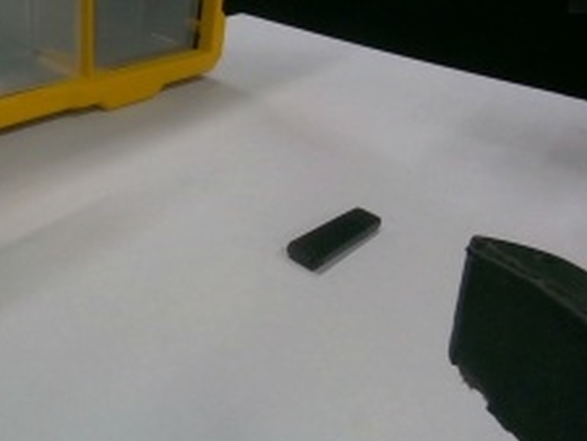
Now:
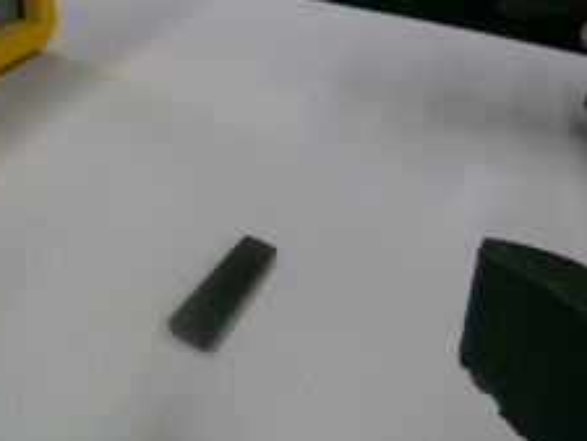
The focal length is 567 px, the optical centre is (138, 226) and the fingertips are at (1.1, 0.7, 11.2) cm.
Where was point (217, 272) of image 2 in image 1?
[330, 223]
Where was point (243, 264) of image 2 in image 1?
[353, 223]
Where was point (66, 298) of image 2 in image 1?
[208, 225]
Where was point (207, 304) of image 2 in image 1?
[320, 239]
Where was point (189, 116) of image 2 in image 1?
[321, 132]
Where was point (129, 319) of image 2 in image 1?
[253, 245]
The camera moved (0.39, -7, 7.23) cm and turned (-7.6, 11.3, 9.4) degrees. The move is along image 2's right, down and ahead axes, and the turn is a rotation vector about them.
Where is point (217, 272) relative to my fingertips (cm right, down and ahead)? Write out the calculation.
In image 1: (330, 223)
Lens distortion: small
Corrected for the turn = (330, 223) rotated by (7.6, -11.3, -9.4) degrees = (205, 128)
Parallax in y = 128 - 272 = -144 px
Pixels from centre = 128 - 226 = -98 px
Depth = (focal length * move down - pixels from centre * move ahead) / parallax = (567 * (-7) - (-98) * 7.23) / (-144) = (-3969 - (-708.54)) / (-144) = -3260.46 / (-144) = 22.6 cm
Right of the camera = (x - centre x) * depth / focal length = (217 - 138) * 22.6 / 567 = 3.1 cm
Down from the camera = (y - centre y) * depth / focal length = (272 - 226) * 22.6 / 567 = 1.8 cm
Offset = (right, down, depth) - fingertips = (3.1, 1.8, 22.6) - (1.1, 0.7, 11.2) = (2.0, 1.1, 11.4) cm
Between the fingers? no
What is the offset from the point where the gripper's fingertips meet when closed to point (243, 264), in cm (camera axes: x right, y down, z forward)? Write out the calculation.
In image 1: (353, 223)
Lens distortion: small
Corrected for the turn = (353, 223) rotated by (7.6, -11.3, -9.4) degrees = (226, 125)
Parallax in y = 125 - 264 = -139 px
Pixels from centre = 125 - 226 = -101 px
Depth = (focal length * move down - pixels from centre * move ahead) / parallax = (567 * (-7) - (-101) * 7.23) / (-139) = (-3969 - (-730.23)) / (-139) = -3238.77 / (-139) = 23.3 cm
Right of the camera = (x - centre x) * depth / focal length = (243 - 138) * 23.3 / 567 = 4.3 cm
Down from the camera = (y - centre y) * depth / focal length = (264 - 226) * 23.3 / 567 = 1.6 cm
Offset = (right, down, depth) - fingertips = (4.3, 1.6, 23.3) - (1.1, 0.7, 11.2) = (3.2, 0.9, 12.1) cm
Between the fingers? no
